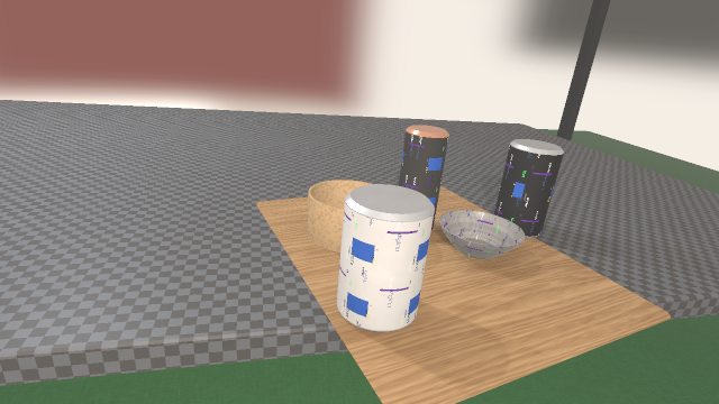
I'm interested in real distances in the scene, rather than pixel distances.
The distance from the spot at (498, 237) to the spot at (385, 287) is 9.8 inches.
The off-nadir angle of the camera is 68 deg.
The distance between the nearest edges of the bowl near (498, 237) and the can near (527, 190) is 0.8 inches.
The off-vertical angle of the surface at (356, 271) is 0 deg.
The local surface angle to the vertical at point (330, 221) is 0 deg.
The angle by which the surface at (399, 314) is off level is 90 deg.
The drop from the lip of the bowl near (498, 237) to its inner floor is 1.1 inches.
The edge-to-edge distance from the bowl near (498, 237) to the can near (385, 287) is 3.9 inches.
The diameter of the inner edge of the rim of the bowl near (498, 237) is 3.9 inches.
